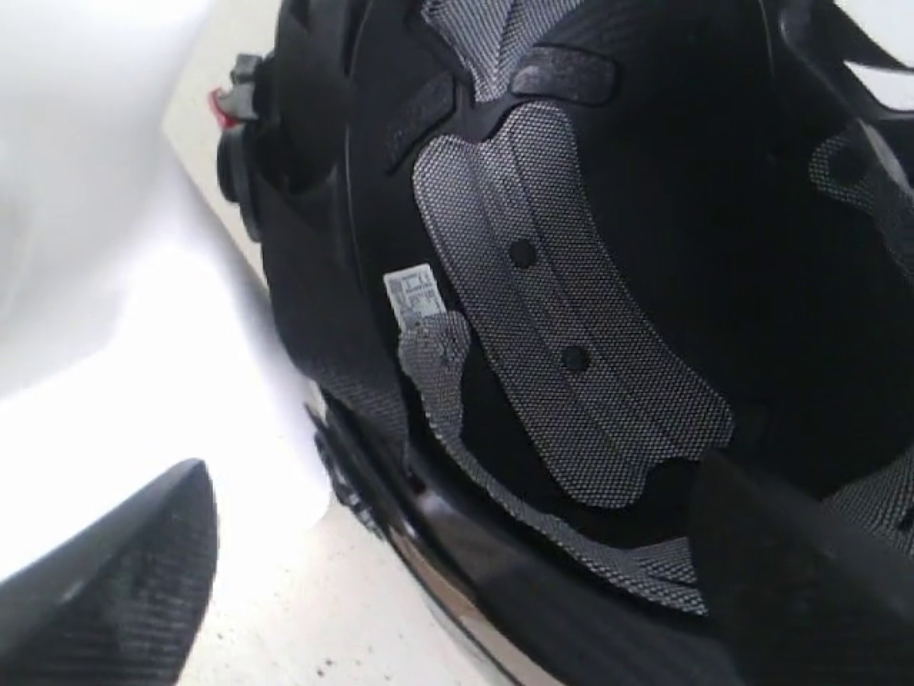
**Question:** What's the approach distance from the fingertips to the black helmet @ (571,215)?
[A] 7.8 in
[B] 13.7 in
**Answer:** A

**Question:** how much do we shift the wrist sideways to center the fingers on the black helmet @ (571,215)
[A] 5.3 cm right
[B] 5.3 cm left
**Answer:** A

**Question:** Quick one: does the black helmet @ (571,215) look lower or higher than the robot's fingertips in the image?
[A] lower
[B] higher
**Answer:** B

